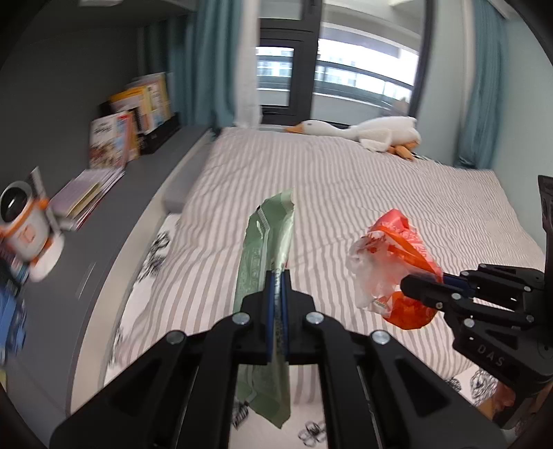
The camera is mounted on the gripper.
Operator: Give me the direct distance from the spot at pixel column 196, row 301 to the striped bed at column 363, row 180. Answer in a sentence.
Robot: The estimated distance from the striped bed at column 363, row 180 to the spot at pixel column 196, row 301 is 74.5 centimetres.
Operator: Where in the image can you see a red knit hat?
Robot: I don't see any red knit hat in this image.
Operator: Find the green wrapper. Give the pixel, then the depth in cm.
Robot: column 266, row 238, 13.8 centimetres
